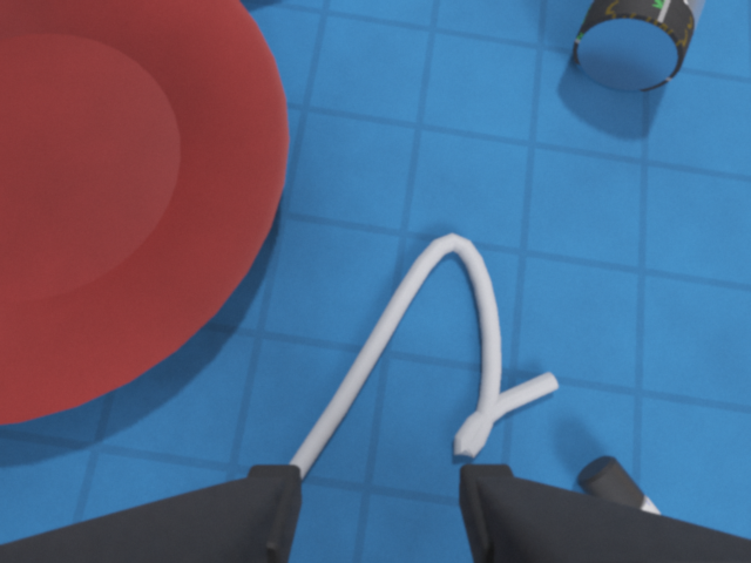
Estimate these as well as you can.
**Figure out whether the plate near column 126, row 185 lies left or right of the hand.**
left

**what in-plane offset gets the end effector aligned with pixel column 636, row 178 in the wrist cam view
Answer in inches. Just the number. Positive means right and down.**
3.3, -2.2

**The gripper must shift which way to line up with pixel column 630, row 134, left or right?**
right

**How far is pixel column 31, row 391 from the end effector fingertips in inches? Just the number.**
3.8

**How far does the hand need to go straight ahead to be even with the plate near column 126, row 185 in inches? Just the number.**
2.9

**How far forward along the tool axis does pixel column 636, row 178 sit relative to the gripper's fingertips in inches? Just the number.**
3.5

